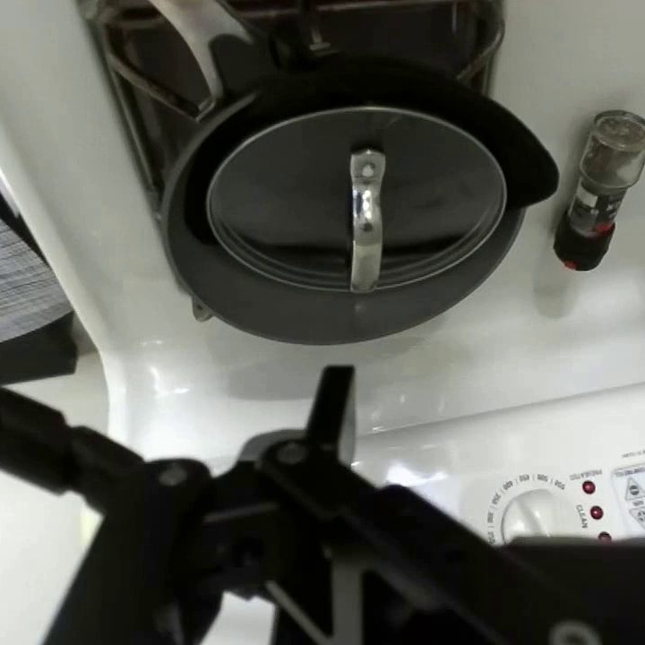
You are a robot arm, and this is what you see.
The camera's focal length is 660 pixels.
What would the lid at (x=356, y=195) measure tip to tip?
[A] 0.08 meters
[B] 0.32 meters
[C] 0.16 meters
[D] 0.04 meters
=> C
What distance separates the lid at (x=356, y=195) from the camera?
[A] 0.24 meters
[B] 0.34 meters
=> B
